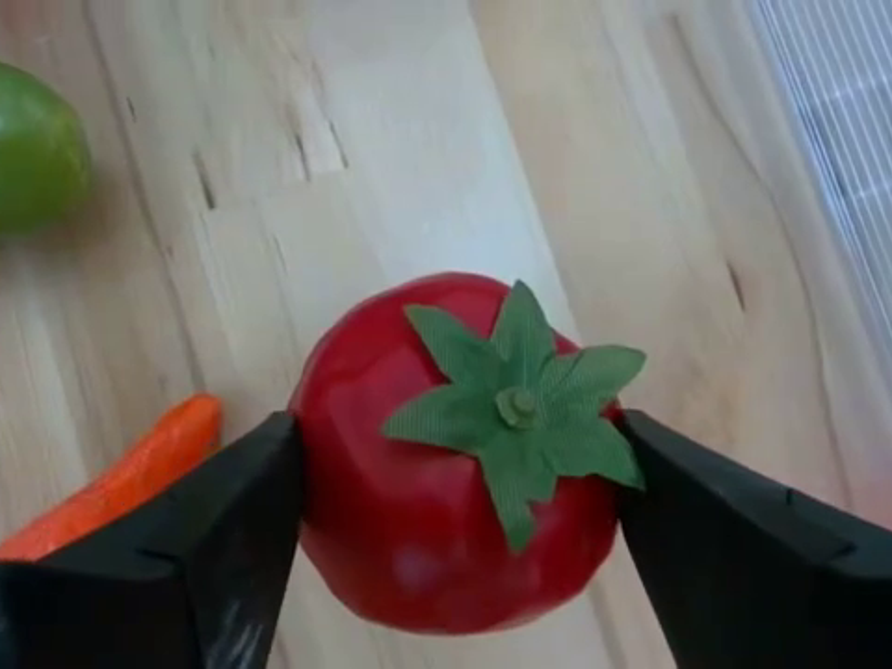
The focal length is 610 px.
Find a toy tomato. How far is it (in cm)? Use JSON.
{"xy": [469, 456], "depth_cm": 8.8}
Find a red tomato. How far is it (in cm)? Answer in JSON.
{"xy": [422, 569], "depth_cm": 8.8}
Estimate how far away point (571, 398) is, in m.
0.093
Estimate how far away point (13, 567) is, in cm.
3.7
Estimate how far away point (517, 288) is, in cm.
10.2
